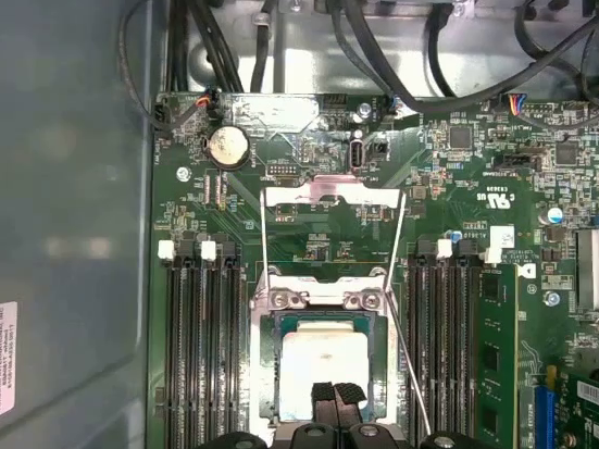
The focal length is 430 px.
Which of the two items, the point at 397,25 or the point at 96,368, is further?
the point at 397,25

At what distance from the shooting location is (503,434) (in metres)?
0.191

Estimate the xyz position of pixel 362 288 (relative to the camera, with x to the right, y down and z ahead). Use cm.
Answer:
(3.2, 3.3, 21.9)

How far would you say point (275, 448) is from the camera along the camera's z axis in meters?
0.108

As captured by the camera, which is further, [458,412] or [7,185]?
[458,412]

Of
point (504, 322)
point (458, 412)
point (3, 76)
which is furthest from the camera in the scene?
point (458, 412)

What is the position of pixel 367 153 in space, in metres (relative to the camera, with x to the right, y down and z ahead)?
(0.036, -0.037, 0.227)

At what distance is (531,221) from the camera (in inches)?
8.93

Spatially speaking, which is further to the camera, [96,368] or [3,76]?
[96,368]

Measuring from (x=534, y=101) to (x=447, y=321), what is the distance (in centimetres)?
12.9

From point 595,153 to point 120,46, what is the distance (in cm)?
24.5

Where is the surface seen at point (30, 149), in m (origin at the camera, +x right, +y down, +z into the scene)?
(-0.079, -0.022, 0.128)

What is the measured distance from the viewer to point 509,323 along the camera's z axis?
0.632ft

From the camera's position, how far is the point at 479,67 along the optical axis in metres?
0.246

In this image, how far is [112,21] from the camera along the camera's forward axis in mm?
184

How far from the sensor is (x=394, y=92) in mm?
203

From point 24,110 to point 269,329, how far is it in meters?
0.143

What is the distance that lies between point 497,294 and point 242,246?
0.127 meters

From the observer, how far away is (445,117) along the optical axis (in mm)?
231

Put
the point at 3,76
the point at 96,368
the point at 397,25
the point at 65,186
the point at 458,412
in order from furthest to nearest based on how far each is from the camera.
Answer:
the point at 397,25 → the point at 458,412 → the point at 96,368 → the point at 65,186 → the point at 3,76

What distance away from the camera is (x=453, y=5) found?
0.244m

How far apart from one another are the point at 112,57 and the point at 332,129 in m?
0.108
